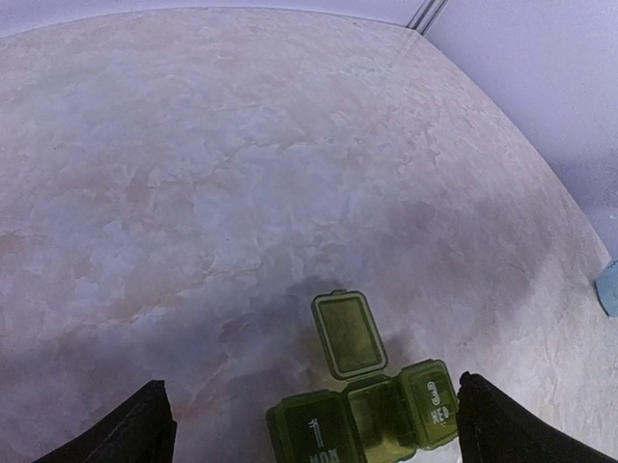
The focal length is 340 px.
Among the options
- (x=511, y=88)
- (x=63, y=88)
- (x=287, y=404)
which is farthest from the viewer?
(x=511, y=88)

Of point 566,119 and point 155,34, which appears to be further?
point 566,119

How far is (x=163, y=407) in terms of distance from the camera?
0.09 metres

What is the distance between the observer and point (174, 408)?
0.387 ft

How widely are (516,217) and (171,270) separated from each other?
0.32m

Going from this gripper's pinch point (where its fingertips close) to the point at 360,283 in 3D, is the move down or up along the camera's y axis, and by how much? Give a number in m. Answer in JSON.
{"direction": "up", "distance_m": 0.022}

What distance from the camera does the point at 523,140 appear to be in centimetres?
46.4

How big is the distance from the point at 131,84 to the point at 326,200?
0.16 metres

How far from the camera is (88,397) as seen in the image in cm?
10.5

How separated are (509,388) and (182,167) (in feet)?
0.83

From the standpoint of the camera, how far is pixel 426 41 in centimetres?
52.8

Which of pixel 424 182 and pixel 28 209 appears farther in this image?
pixel 424 182

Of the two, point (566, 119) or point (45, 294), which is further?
point (566, 119)

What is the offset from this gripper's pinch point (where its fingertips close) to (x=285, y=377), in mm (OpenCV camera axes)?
(-12, 15, 50)

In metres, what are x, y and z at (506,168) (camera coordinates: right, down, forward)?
(0.239, -0.078, 0.364)

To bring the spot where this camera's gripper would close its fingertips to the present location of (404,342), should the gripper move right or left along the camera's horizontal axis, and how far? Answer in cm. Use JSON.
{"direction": "right", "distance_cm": 5.1}

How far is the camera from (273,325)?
15.5 centimetres

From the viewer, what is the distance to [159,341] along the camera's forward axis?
13.0 cm

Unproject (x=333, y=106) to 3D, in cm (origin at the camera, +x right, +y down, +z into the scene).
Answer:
(2.0, -10.6, 27.4)

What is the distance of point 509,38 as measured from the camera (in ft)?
1.60

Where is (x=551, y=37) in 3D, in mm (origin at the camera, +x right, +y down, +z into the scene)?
(427, -345, 426)

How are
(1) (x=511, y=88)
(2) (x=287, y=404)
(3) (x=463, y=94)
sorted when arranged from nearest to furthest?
(2) (x=287, y=404) → (3) (x=463, y=94) → (1) (x=511, y=88)

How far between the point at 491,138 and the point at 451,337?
31.2 cm

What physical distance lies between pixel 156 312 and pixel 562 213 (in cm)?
48.7

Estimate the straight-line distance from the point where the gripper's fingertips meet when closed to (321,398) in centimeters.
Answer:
3.1

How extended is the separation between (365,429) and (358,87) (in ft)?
0.96

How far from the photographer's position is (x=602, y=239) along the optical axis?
46.7 cm
